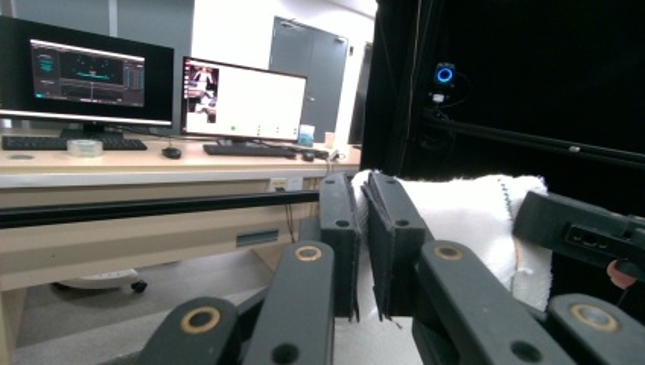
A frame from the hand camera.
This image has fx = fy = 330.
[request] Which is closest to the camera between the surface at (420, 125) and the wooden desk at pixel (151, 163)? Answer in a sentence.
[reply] Checking the surface at (420, 125) against the wooden desk at pixel (151, 163), the one with less depth is the wooden desk at pixel (151, 163).
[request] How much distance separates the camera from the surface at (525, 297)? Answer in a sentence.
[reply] Along the camera's viewing axis, the surface at (525, 297) is 169mm out.
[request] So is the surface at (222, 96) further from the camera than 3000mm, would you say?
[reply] No
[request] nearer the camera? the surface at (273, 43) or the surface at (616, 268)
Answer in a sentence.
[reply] Of the surface at (273, 43) and the surface at (616, 268), the one in front from the camera's view is the surface at (616, 268).
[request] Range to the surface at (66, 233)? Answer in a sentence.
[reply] The z-distance from the camera to the surface at (66, 233) is 1112mm.
